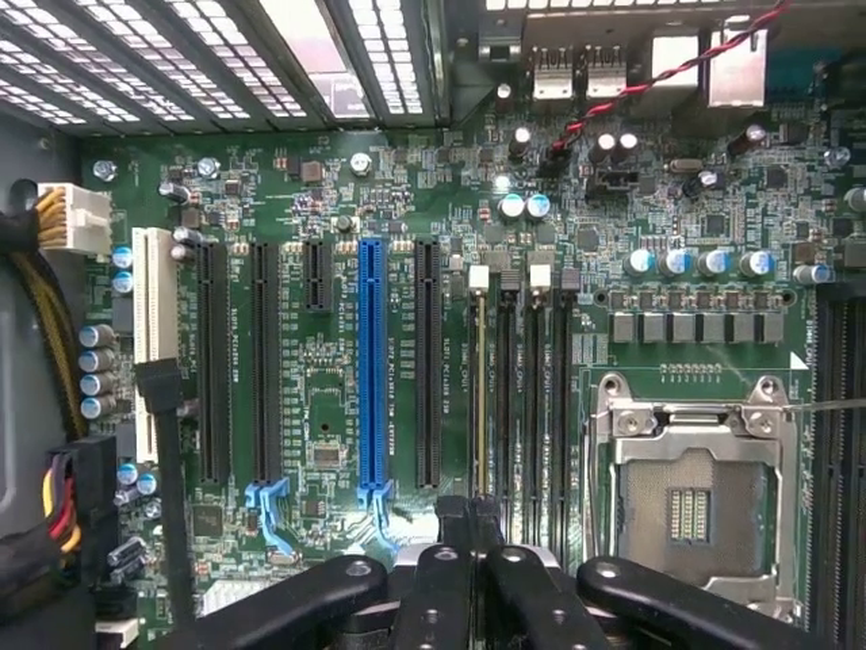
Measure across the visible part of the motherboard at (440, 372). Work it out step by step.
Actual size ≈ 26.3 cm
Endpoints: (115, 381), (813, 362)
Apparent size = √((813 - 115)² + (381 - 362)²) = 698 px
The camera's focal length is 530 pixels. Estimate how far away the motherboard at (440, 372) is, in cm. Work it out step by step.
Depth = focal length × actual size / apparent size = 530 × 26.3 / 698 = 20.0 cm
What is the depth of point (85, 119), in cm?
18.8
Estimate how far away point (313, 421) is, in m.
0.204
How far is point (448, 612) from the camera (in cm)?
8.0
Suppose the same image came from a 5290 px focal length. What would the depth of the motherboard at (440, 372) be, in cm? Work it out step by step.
Depth = focal length × actual size / apparent size = 5290 × 26.3 / 698 = 199.3 cm
